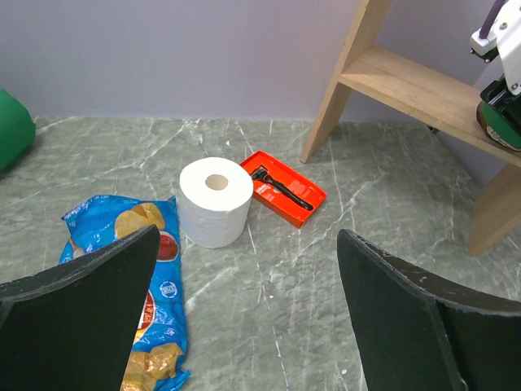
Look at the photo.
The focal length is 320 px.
(1) how wide the white paper towel roll is? Report lengths in mm. Number only.
Solution: 101
(2) What's the straight distance from the orange tray at (301, 186) over to the blue chip bag at (103, 219)? Report lengths in mm. Number only.
Solution: 361
(3) What's the camera depth reading for the white paper towel roll? Report lengths in mm. Number only.
Solution: 462
